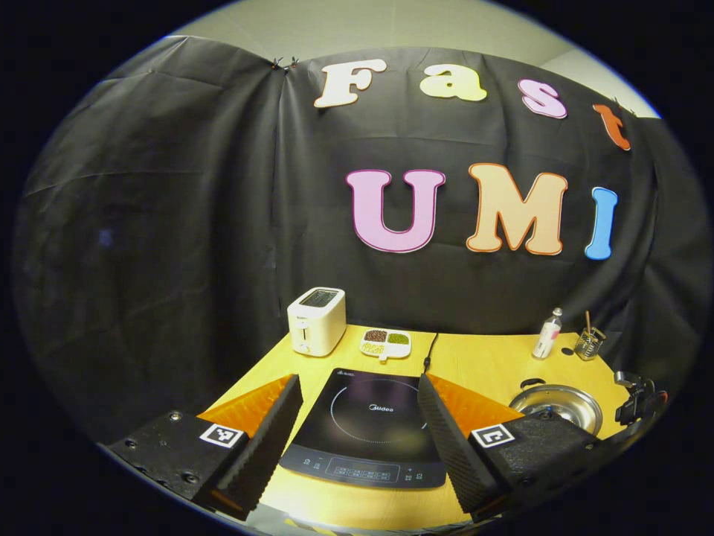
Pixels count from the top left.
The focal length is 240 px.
| the spot at 396,211 observed depth | 0.684 m |
| range delta the spot at 519,299 minus the spot at 309,398 | 0.190 m |
| measured depth of the spot at 299,319 | 0.600 m |
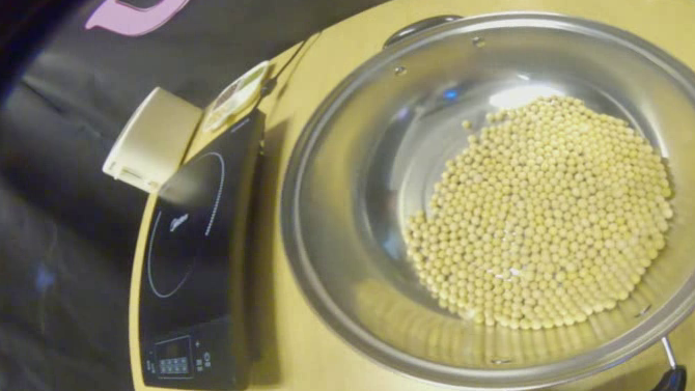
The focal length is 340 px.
| the spot at 357,266 observed depth | 0.214 m |
| range delta the spot at 457,67 minus the spot at 671,215 | 0.121 m |
| measured depth of the spot at 272,50 | 0.665 m |
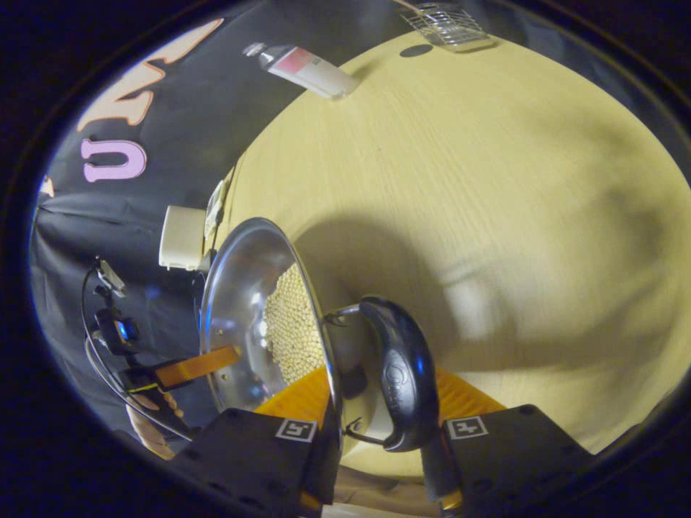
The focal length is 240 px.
| the spot at 322,378 observed depth | 0.113 m |
| measured depth of the spot at 448,296 | 0.151 m |
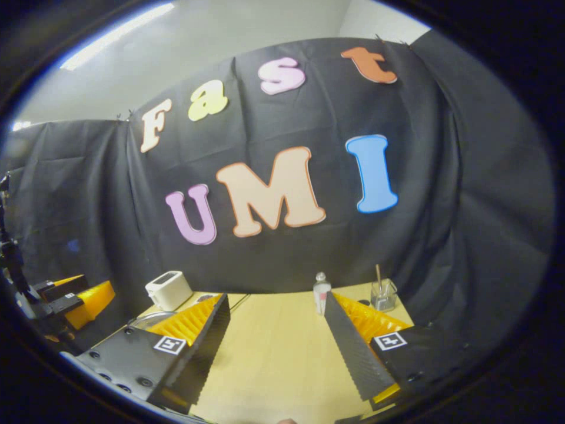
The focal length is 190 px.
| the spot at 402,151 observed depth | 0.612 m |
| measured depth of the spot at 328,82 | 0.600 m |
